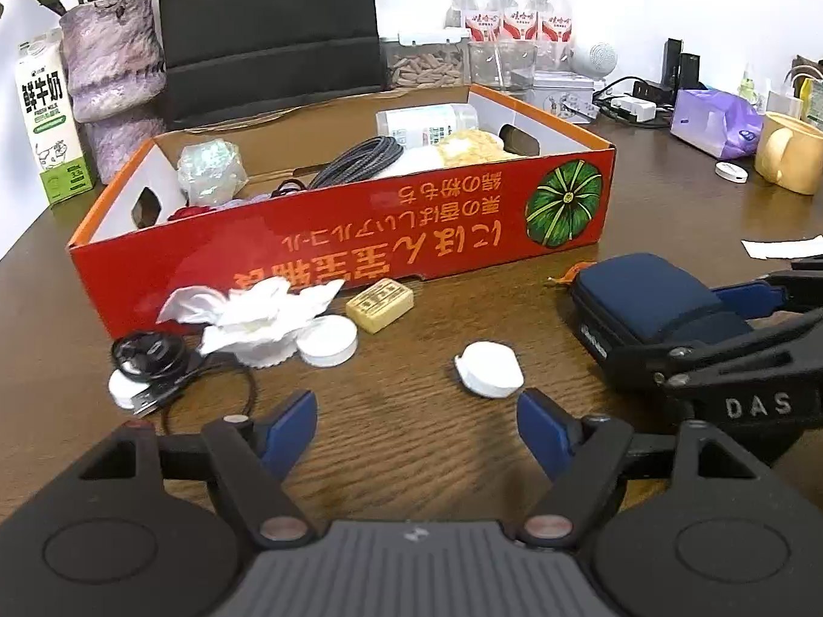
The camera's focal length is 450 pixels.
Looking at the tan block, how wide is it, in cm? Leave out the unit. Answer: 2.5
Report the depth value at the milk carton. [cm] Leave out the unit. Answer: 41.4
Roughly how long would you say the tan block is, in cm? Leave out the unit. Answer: 3.6
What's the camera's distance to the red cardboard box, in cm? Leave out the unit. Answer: 23.9
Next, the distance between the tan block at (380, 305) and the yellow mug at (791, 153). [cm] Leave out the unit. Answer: 49.9
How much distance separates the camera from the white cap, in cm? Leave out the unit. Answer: 21.8
